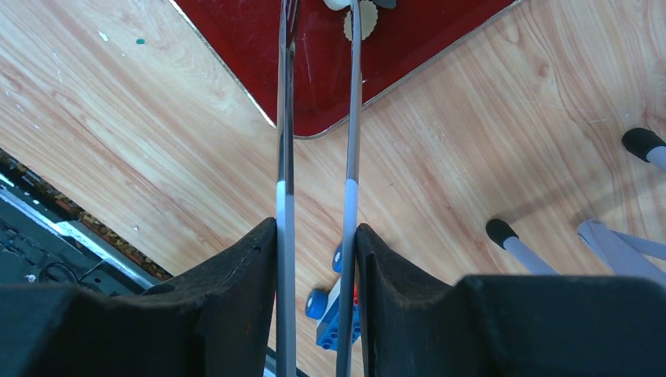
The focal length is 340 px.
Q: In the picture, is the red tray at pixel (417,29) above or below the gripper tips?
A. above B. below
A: A
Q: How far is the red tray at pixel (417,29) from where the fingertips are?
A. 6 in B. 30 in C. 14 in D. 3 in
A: A
